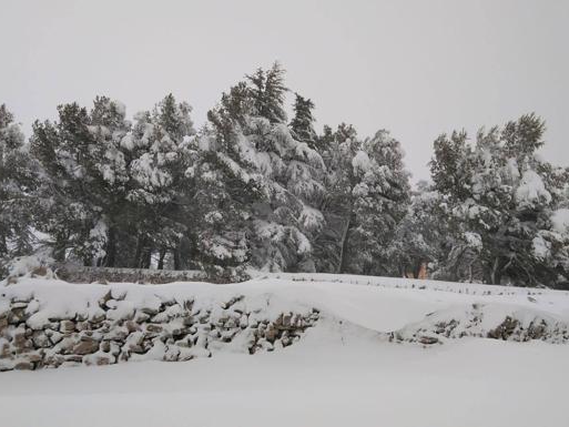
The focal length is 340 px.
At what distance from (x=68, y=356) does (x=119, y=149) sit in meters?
18.2

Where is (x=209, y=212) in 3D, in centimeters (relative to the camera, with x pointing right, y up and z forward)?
(-385, 6, 1678)

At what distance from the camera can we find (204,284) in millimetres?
5803

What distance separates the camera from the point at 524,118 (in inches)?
856

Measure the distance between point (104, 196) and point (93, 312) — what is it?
16.8 metres

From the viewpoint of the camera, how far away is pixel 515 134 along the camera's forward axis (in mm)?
21911

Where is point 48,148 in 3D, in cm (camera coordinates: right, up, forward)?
(-1383, 383, 1871)

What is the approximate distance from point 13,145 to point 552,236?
33.3 meters

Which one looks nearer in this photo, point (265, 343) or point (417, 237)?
point (265, 343)

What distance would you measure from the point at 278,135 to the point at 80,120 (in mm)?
11896

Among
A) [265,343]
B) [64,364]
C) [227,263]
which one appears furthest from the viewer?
[227,263]

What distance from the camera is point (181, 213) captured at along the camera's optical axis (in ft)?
70.6

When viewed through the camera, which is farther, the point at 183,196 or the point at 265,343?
the point at 183,196

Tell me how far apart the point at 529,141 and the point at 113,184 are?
82.4 feet

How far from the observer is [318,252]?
986 inches

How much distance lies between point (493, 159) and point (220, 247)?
55.8 ft

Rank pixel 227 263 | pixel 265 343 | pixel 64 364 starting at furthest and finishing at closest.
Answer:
pixel 227 263, pixel 265 343, pixel 64 364

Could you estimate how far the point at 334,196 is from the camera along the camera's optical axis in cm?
2448

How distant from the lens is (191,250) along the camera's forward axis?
845 inches

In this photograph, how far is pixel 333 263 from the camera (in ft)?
85.0

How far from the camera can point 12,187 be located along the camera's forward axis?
20768 mm

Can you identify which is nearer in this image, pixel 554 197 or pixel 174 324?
pixel 174 324

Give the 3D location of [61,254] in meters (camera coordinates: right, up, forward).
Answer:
(-13.51, -2.49, 19.42)
